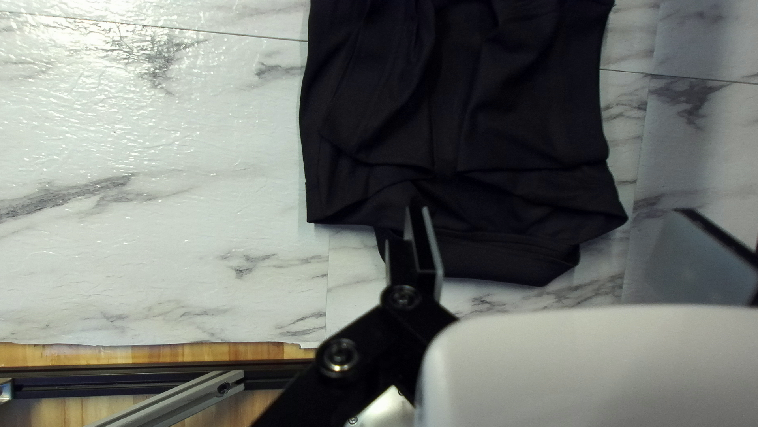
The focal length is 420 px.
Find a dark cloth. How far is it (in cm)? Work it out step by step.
Pixel: (451, 122)
Endpoints: (302, 142), (606, 142)
Size in pixels = 606 - 302 = 304 px
Physical size ≈ 27.7 cm
Depth = focal length · physical size / size in pixels = 420 · 27.7 / 304 = 38.3 cm
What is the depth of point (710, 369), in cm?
6.8
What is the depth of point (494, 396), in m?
0.066
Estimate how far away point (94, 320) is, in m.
0.364
